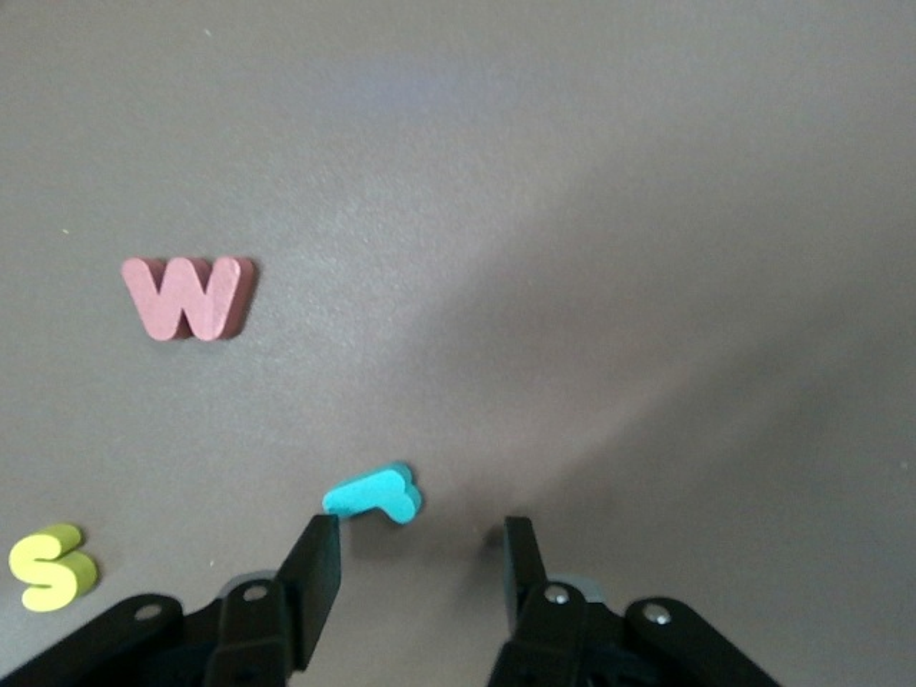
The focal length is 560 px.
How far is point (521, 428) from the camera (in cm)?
16.0
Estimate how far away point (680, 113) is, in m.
0.147
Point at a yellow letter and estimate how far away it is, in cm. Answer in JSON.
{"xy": [62, 573], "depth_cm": 17.3}
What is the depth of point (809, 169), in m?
0.145
